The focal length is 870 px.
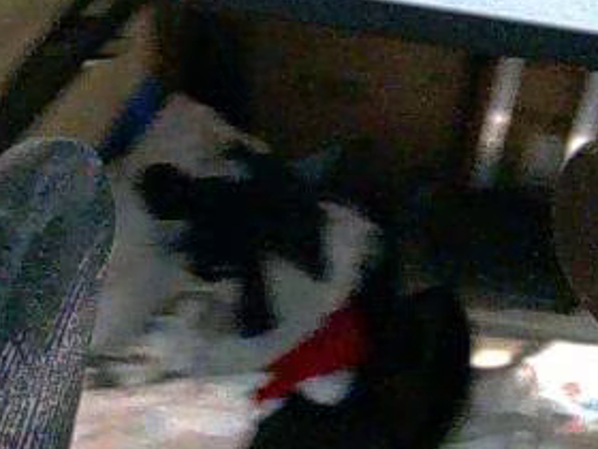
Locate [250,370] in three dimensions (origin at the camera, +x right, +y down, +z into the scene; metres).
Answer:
(-0.046, 0.137, 0.850)

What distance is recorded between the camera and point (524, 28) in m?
0.367

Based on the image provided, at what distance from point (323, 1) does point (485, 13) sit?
7.1 centimetres

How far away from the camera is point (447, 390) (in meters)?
0.929

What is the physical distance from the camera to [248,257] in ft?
2.902

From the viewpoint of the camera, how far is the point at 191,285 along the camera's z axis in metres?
0.862

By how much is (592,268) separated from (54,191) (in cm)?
6.0

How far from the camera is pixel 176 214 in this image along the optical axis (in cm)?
91.6

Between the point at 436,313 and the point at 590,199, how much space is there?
91.0cm

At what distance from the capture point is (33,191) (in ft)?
0.269

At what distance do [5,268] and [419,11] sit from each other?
325mm

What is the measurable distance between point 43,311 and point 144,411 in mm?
716

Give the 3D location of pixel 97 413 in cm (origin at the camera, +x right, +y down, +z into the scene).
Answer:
(-17.0, 15.7, 75.5)

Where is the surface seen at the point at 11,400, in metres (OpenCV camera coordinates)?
(-0.022, 0.013, 0.068)

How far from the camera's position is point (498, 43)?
375 mm

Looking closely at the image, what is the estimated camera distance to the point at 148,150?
0.979 metres

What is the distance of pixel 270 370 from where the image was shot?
861 mm
